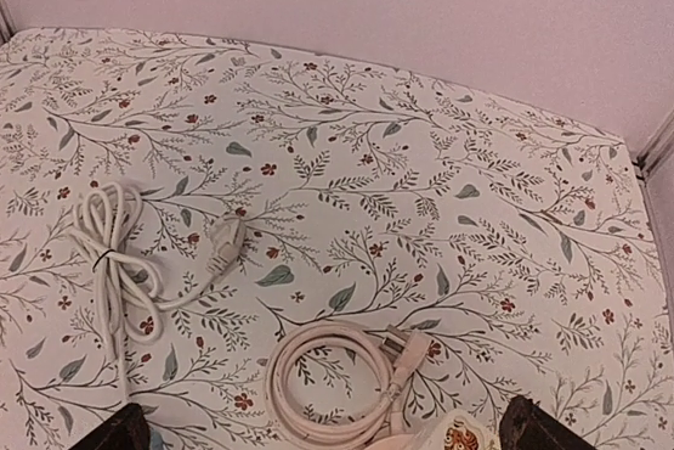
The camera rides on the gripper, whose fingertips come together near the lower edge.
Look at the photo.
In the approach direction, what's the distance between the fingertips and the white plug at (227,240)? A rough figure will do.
25 cm.
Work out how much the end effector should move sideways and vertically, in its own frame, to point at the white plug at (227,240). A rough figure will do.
Left: 8 cm, down: 8 cm.
